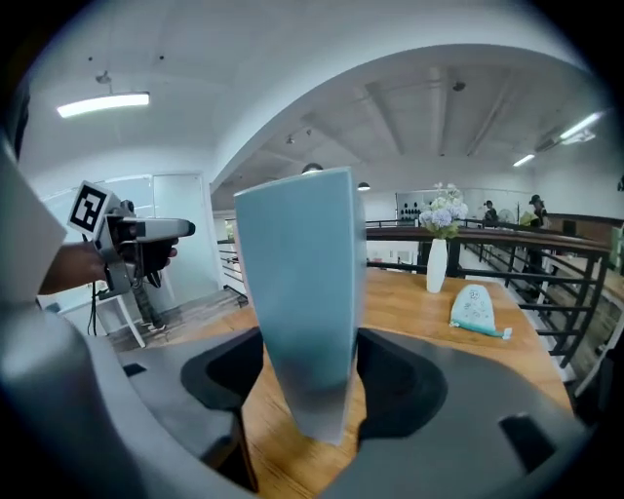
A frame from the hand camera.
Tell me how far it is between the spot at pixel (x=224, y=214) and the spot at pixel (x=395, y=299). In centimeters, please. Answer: Approximately 607.5 cm.
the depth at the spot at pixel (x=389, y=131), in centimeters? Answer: Approximately 317.0 cm.
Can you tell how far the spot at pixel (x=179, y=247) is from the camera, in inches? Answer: Approximately 82.1 in.
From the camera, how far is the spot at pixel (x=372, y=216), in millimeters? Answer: Approximately 6440 mm.
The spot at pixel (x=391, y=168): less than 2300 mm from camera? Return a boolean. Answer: False
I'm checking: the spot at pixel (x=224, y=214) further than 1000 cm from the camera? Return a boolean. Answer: False
